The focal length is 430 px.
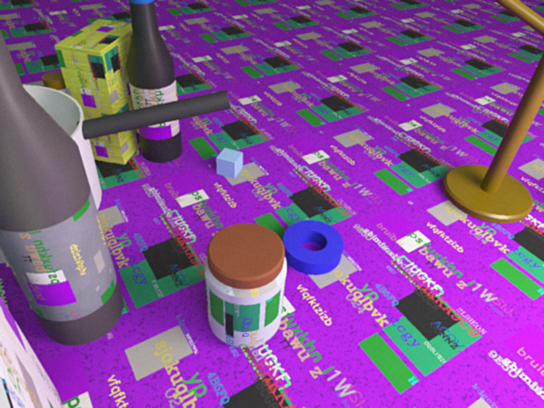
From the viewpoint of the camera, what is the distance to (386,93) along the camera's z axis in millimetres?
828

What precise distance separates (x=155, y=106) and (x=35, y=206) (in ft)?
0.74

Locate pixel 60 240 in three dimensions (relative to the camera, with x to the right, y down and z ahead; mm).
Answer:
(-158, 27, 320)

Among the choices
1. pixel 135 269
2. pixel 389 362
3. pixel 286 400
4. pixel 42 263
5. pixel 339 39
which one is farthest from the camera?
pixel 339 39

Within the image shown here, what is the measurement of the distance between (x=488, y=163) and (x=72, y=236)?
60.1cm

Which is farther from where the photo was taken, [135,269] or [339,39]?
[339,39]

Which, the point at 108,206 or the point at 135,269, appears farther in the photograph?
the point at 108,206

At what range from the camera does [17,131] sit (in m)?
0.27

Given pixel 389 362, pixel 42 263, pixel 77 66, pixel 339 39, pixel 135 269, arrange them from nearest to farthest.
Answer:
pixel 42 263
pixel 389 362
pixel 135 269
pixel 77 66
pixel 339 39

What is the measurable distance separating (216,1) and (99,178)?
0.82 meters

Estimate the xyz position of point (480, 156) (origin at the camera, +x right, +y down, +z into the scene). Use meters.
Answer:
(0.330, -0.075, 0.679)

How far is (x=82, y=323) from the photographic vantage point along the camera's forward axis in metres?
0.39

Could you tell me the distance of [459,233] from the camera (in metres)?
0.54

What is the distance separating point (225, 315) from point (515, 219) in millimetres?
407

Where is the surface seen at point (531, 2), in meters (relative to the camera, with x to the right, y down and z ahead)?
(0.825, -0.639, 1.363)

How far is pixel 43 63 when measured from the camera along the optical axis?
2.795ft

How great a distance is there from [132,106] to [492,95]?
2.236ft

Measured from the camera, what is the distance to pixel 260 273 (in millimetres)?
347

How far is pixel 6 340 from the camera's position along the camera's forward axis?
218 mm

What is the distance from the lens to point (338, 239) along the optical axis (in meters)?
0.50

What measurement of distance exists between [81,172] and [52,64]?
2.165 feet

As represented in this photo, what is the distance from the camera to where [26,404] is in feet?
0.62

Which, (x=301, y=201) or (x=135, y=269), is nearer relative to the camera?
(x=135, y=269)
